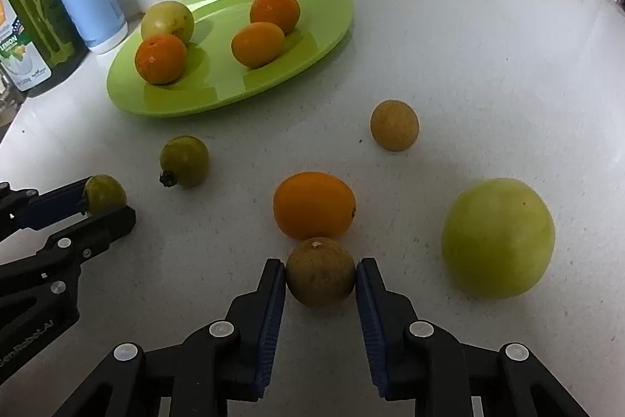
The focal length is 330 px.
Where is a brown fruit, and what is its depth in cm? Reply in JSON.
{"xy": [320, 270], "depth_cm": 11.3}
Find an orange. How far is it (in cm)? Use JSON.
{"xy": [314, 205], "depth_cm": 13.2}
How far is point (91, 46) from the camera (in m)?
0.291
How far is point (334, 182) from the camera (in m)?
0.138
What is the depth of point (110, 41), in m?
0.299
